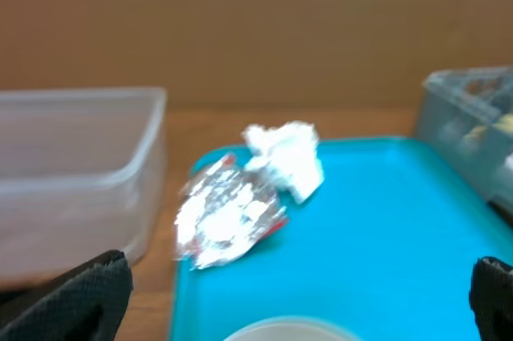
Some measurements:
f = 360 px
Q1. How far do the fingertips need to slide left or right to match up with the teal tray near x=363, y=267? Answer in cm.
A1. 5.4cm right

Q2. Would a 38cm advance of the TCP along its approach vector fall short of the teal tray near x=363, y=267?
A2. No

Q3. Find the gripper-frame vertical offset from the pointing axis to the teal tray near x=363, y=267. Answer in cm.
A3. 16.5cm down

